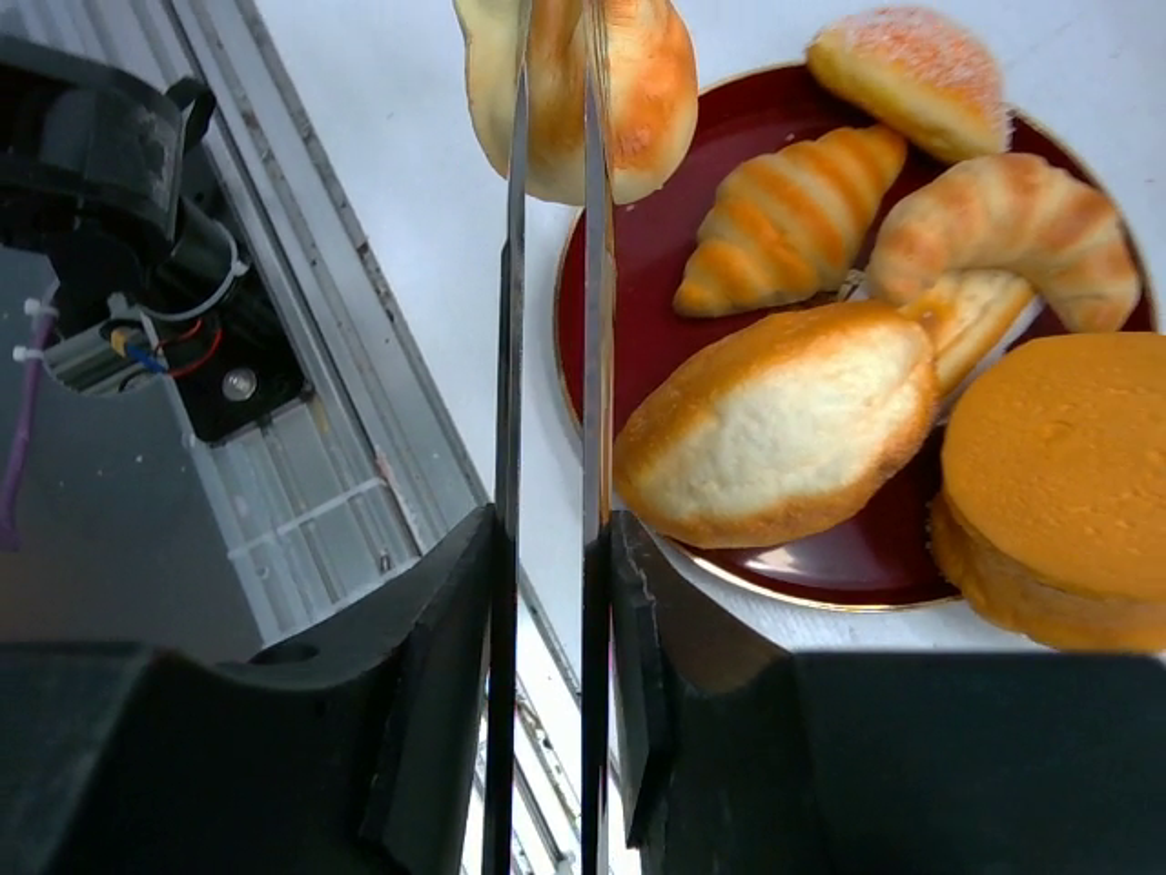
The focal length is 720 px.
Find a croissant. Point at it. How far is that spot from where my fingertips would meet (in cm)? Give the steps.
Where the fingertips would meet: pixel (553, 527), depth ≈ 14.9 cm
Croissant: pixel (787, 223), depth ≈ 35.0 cm
Forward = object depth - fingertip depth = 35.0 - 14.9 = 20.1 cm
Right of the fingertips ≈ 10.7 cm
Down from the fingertips ≈ -12.7 cm
Total distance = √(forward² + right² + down²) = √(20.1² + 10.7² + (-12.7)²) = 26.1 cm
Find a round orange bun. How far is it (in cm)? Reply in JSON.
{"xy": [1050, 509], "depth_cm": 26.6}
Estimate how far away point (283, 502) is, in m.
0.394
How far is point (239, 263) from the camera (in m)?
0.411
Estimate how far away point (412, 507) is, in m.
0.392
